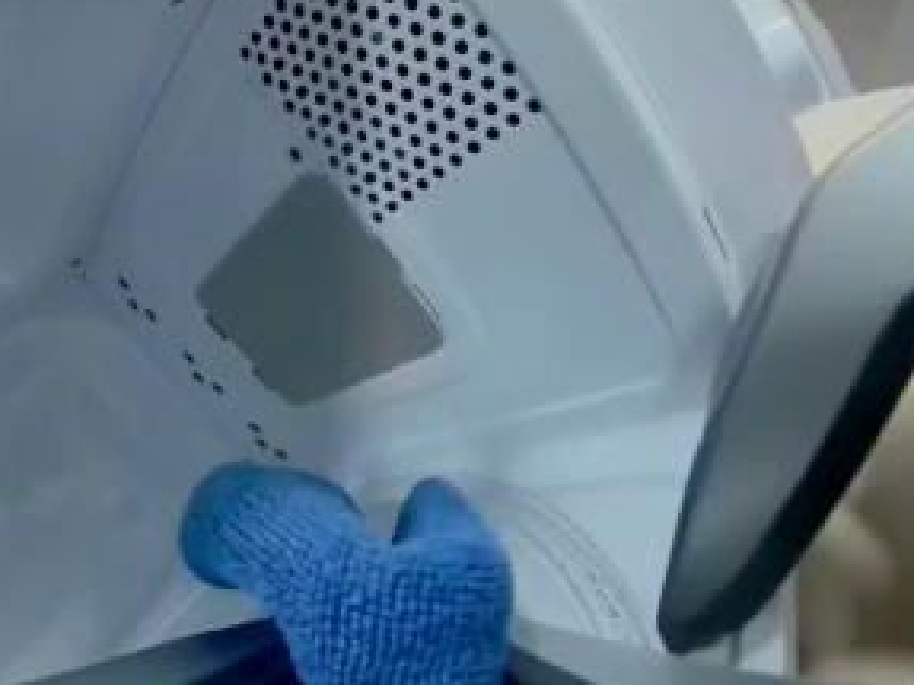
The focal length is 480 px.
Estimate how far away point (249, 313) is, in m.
0.20
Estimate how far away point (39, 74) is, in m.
0.10
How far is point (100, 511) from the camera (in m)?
0.24
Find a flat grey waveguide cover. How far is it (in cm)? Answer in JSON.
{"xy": [316, 288], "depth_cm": 16.7}
